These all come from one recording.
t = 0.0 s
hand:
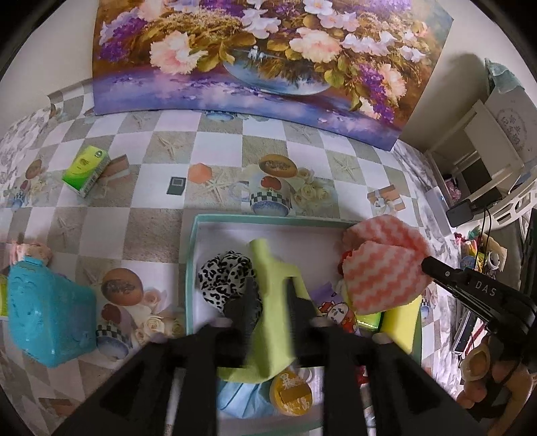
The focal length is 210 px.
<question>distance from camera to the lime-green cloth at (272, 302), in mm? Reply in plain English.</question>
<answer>Around 143 millimeters.</answer>
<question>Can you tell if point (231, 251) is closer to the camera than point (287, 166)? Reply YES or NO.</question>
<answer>YES</answer>
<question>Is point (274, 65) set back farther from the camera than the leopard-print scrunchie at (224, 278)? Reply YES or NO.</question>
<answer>YES</answer>
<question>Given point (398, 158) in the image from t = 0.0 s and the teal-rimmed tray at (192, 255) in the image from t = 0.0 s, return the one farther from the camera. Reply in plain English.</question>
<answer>Point (398, 158) in the image from t = 0.0 s lies farther out.</answer>
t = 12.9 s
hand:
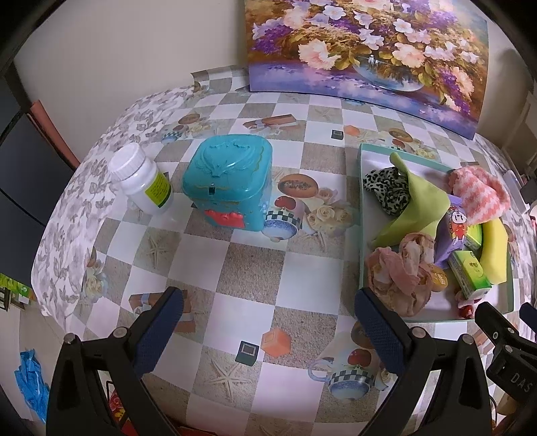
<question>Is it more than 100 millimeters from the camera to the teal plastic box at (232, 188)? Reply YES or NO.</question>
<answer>YES</answer>
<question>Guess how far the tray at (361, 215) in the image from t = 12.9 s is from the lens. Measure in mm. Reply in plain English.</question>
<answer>209 millimeters from the camera.</answer>
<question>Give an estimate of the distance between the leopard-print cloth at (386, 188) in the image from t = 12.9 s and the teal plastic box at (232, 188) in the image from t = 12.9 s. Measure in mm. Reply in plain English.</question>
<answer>They're about 182 millimeters apart.</answer>
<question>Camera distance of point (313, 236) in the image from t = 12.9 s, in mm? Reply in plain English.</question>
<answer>233 millimeters or so.</answer>
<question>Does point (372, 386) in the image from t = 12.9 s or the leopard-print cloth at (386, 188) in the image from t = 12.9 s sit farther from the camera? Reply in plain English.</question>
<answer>Looks like the leopard-print cloth at (386, 188) in the image from t = 12.9 s.</answer>
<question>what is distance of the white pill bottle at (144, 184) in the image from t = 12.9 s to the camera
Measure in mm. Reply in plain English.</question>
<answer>That's 217 millimeters.</answer>
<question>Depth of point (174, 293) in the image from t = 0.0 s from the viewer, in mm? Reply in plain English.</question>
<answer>Depth: 183 millimeters.</answer>
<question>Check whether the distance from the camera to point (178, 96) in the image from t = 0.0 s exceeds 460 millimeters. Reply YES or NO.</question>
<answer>NO</answer>
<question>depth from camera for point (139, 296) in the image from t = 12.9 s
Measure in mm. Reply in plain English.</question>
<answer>The camera is 218 millimeters from point (139, 296) in the image from t = 12.9 s.</answer>
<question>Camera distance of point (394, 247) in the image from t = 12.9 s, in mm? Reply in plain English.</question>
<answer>Estimated at 190 millimeters.</answer>
